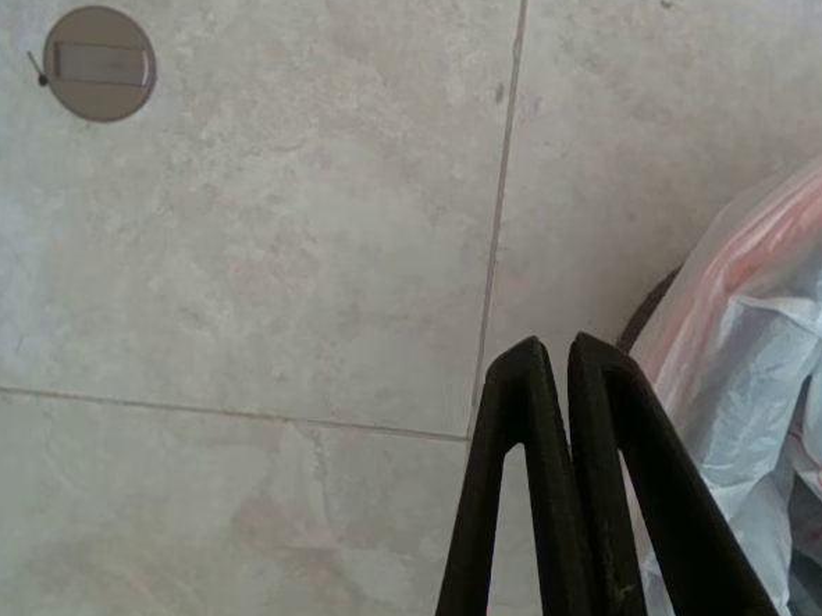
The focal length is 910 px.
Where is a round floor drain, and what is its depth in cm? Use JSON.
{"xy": [99, 66], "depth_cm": 49.0}
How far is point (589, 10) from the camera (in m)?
0.500
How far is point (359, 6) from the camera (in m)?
0.493
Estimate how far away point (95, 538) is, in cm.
54.1
